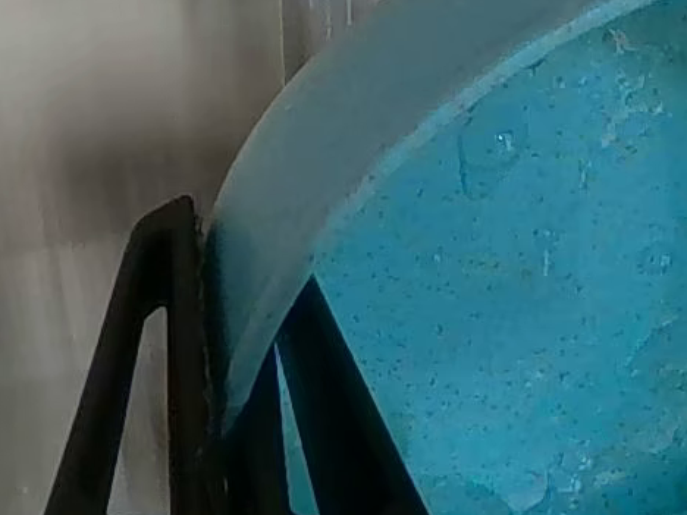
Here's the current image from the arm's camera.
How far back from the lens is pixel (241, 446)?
0.094 m.
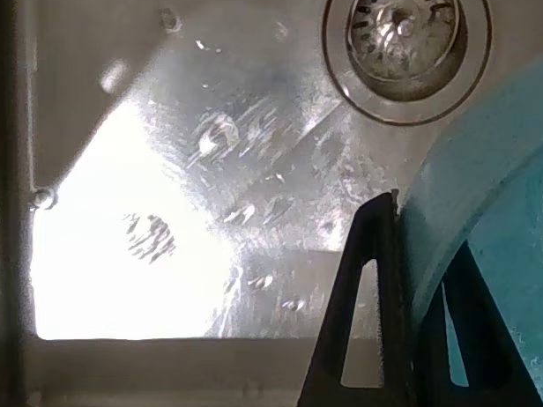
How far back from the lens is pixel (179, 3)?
0.353 m.
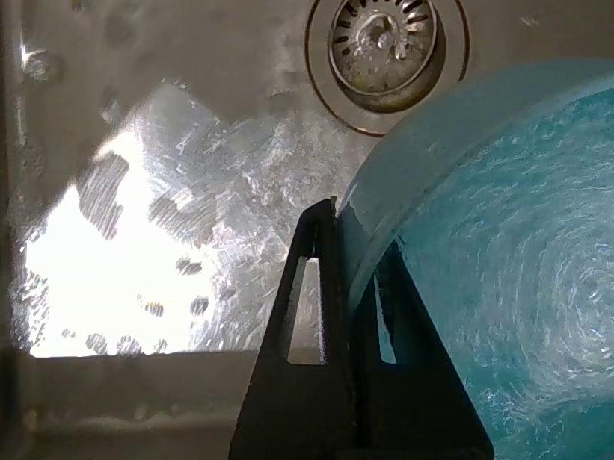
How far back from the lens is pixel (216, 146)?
0.309 m.
